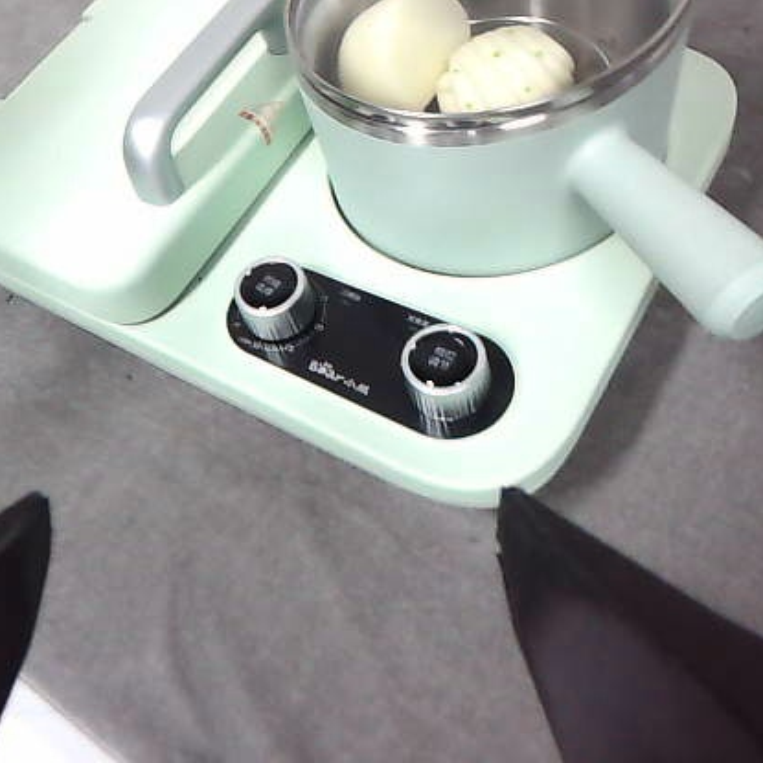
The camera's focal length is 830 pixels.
How far must you still advance to be level with the plain smooth bun located at column 401, row 45, in inches?
Answer: Approximately 10.7 in
gripper pushed 4 in where it points... still short of the steamer located at column 458, row 184? Yes or no?
Answer: Yes
If I want the fingers aimed exactly at the steamer located at column 458, row 184, how do I shift them without going forward, in inches?
Answer: Right by 2.8 in / up by 0.3 in
How far left/right must the TCP travel to sit in line with the plain smooth bun located at column 401, row 45, in inches?
Answer: Right by 2.2 in
